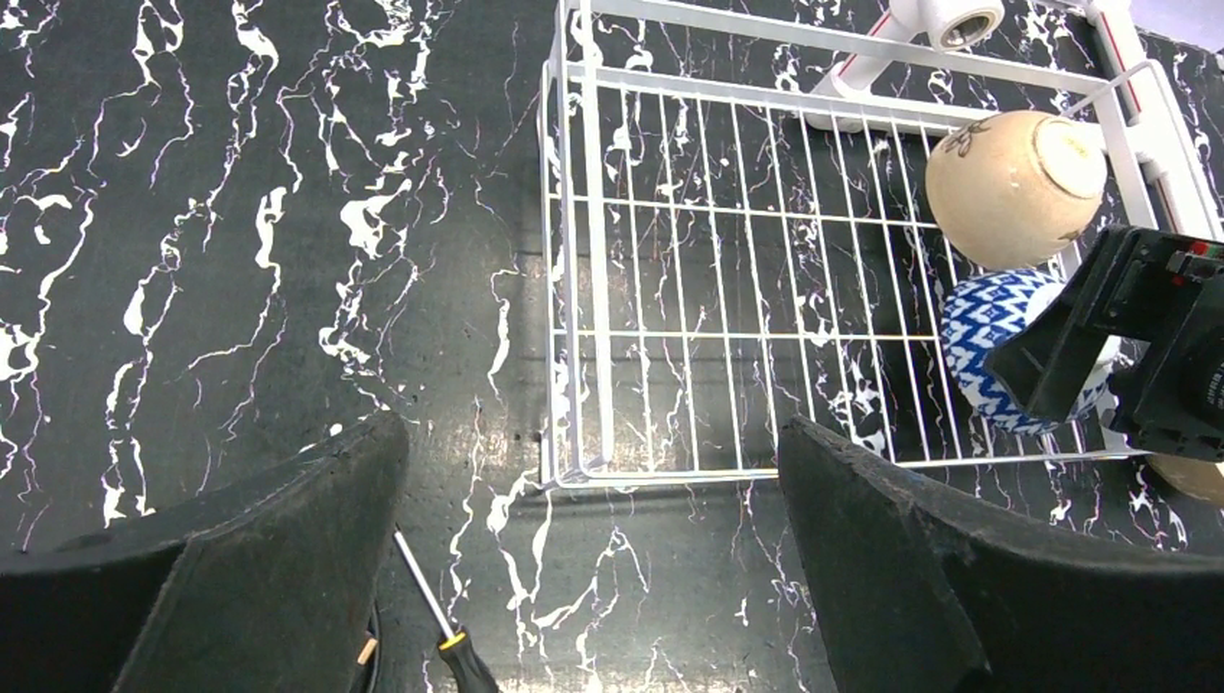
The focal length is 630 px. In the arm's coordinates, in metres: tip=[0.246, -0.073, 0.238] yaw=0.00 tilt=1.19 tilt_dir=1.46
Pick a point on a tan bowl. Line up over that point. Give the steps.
Tan bowl: at (1018, 172)
Going straight down, the gripper lands at: (489, 496)
Gap right in the image ≈ 0.318 m
Gap up in the image ≈ 0.202 m
Image right, in the arm's axes = (cos(yaw), sin(yaw)) = (cos(0.00), sin(0.00)) = (1.000, 0.000)
Image up, in the arm's axes = (-sin(yaw), cos(yaw)) = (0.000, 1.000)
Move = gap right × image right + gap up × image up = 0.318 × (1.000, 0.000) + 0.202 × (0.000, 1.000) = (0.318, 0.202) m
Goal = tip + move = (0.246, -0.073) + (0.318, 0.202) = (0.564, 0.129) m
Length of the move = √(0.318² + 0.202²) = 0.377 m
Already lined up (within 0.02 m)? 0.377 ≥ 0.02, so no
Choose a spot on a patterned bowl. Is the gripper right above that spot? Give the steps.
Patterned bowl: at (996, 302)
Going straight down, the gripper lands at: (489, 496)
Gap right in the image ≈ 0.314 m
Gap up in the image ≈ 0.123 m
Image right, in the arm's axes = (cos(yaw), sin(yaw)) = (cos(0.00), sin(0.00)) = (1.000, 0.000)
Image up, in the arm's axes = (-sin(yaw), cos(yaw)) = (0.000, 1.000)
Move = gap right × image right + gap up × image up = 0.314 × (1.000, 0.000) + 0.123 × (0.000, 1.000) = (0.314, 0.123) m
Goal = tip + move = (0.246, -0.073) + (0.314, 0.123) = (0.560, 0.050) m
Length of the move = √(0.314² + 0.123²) = 0.337 m
Lined up (within 0.02 m)? 0.337 ≥ 0.02, so no
